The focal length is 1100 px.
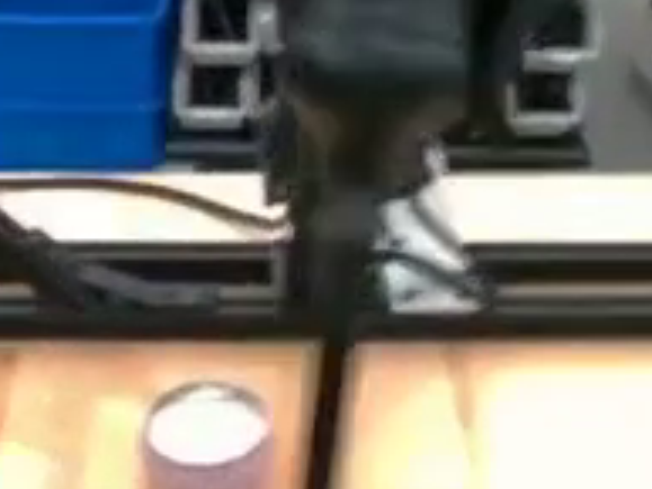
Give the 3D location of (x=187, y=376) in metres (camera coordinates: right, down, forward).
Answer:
(-0.076, 0.071, 0.593)

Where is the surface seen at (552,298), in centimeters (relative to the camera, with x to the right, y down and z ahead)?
(12.9, 3.0, 64.3)

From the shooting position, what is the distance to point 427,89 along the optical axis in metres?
0.133

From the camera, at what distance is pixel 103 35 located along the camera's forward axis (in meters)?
2.201

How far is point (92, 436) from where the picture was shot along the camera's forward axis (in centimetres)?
55.0

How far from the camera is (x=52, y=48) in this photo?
2191mm

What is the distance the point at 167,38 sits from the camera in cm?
231.6

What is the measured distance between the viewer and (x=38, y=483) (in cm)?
52.1

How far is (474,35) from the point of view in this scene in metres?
0.140

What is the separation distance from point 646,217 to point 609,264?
0.085m

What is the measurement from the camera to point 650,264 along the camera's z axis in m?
0.669

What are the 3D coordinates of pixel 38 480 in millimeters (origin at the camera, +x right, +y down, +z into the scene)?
(-139, 114, 523)

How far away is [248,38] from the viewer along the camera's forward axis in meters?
2.255
